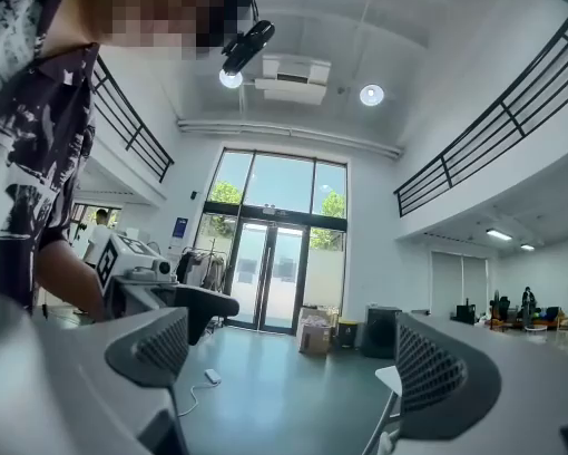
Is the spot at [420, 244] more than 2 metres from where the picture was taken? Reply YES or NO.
YES
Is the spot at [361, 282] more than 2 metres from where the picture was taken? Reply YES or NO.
YES
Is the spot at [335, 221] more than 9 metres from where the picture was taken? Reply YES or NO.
NO
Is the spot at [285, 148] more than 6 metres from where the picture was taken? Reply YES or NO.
NO
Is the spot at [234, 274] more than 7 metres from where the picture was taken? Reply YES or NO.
NO
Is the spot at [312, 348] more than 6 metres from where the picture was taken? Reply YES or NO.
NO
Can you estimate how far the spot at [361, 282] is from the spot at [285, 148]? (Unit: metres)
About 3.92 metres
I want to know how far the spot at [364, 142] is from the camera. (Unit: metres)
About 3.98 metres
